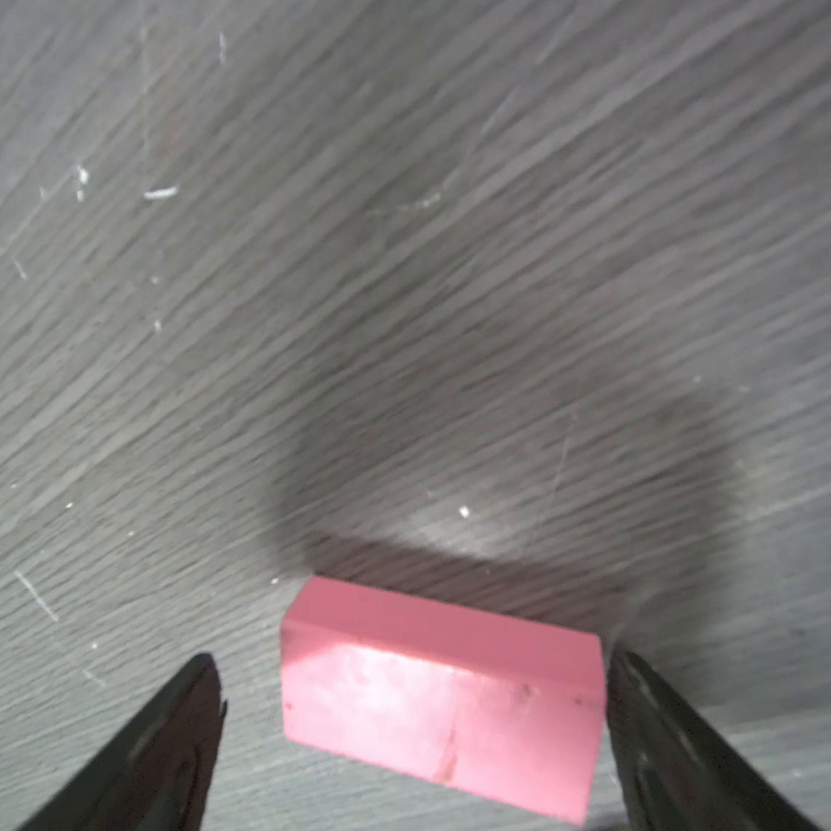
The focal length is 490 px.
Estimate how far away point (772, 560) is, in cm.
8.1
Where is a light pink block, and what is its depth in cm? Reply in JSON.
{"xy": [456, 695], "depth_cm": 8.7}
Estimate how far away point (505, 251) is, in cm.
7.9
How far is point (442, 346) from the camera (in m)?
0.086
